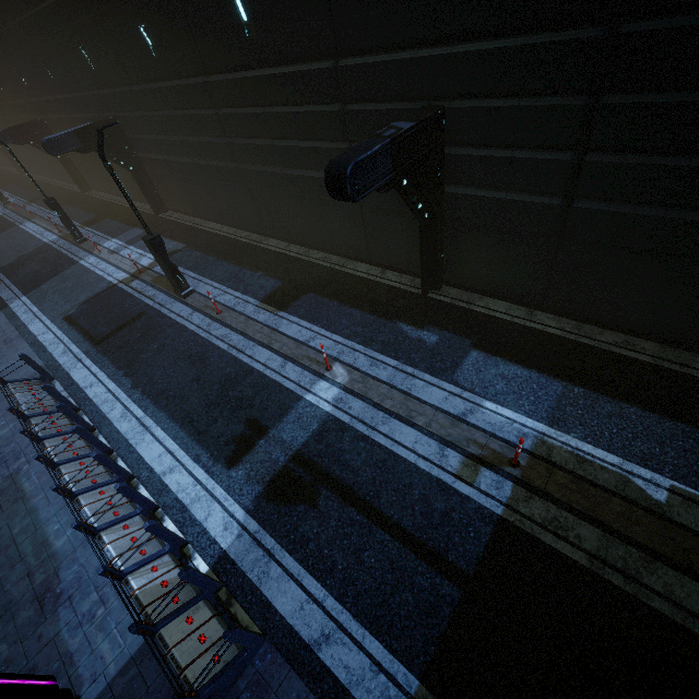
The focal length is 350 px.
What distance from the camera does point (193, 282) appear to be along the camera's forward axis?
47.0 ft

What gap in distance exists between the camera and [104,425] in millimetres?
9617

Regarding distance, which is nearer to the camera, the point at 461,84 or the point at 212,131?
the point at 461,84

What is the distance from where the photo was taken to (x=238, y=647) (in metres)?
5.42

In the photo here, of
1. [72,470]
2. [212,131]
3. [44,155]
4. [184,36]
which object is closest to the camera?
[72,470]

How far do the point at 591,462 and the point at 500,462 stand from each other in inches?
64.7

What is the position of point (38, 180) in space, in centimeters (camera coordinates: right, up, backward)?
(-2964, 1610, -3334)

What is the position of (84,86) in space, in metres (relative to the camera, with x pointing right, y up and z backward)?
(-13.68, 13.56, -18.05)

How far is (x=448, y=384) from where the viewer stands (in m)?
8.54

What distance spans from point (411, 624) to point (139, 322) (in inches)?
498

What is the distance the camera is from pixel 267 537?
22.2ft

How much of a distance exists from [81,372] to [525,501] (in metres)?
13.2

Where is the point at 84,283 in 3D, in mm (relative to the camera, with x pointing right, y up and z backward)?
(-12149, 3031, -16031)

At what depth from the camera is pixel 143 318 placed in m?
13.1

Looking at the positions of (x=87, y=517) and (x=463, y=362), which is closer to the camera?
(x=87, y=517)

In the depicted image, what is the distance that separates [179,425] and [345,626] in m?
6.15

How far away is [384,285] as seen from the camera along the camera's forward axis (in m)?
11.9

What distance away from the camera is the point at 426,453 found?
7406 millimetres

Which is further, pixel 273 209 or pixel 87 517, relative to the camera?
pixel 273 209

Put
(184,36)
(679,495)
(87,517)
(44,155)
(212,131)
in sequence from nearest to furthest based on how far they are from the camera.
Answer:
(679,495), (87,517), (184,36), (212,131), (44,155)

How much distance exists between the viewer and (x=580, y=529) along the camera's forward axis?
19.6 feet

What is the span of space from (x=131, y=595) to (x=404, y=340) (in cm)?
789

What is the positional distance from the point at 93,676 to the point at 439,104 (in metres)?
12.8
